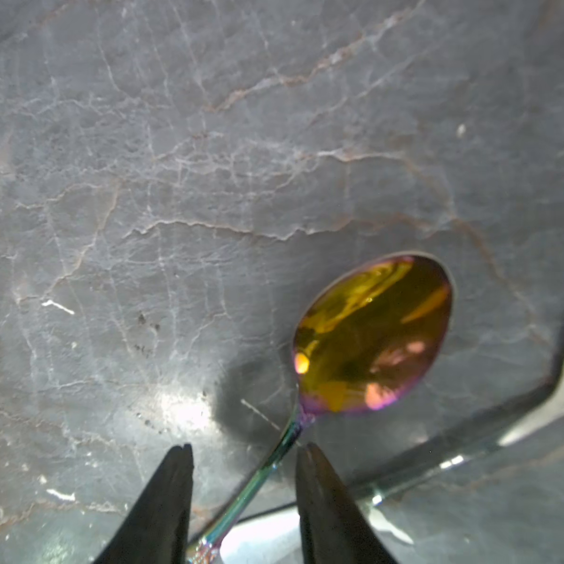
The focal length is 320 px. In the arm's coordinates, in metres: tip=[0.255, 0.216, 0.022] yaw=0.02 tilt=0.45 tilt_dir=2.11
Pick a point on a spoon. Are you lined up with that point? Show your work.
Spoon: at (361, 357)
Where the gripper would land: (255, 435)
Error right in the picture: about 0.033 m
Error up in the picture: about 0.031 m
Picture right, in the arm's axes = (cos(yaw), sin(yaw)) = (cos(0.02), sin(0.02)) = (1.000, 0.020)
Picture up, in the arm's axes = (-sin(yaw), cos(yaw)) = (-0.020, 1.000)
Move = error right * picture right + error up * picture up = 0.033 * (1.000, 0.020) + 0.031 * (-0.020, 1.000) = (0.032, 0.032) m
Target = tip + move = (0.255, 0.216) + (0.032, 0.032) = (0.287, 0.248) m
Length of the move = sqrt(0.032^2 + 0.032^2) = 0.045 m
Lined up (within 0.02 m)? 0.045 >= 0.02, so no
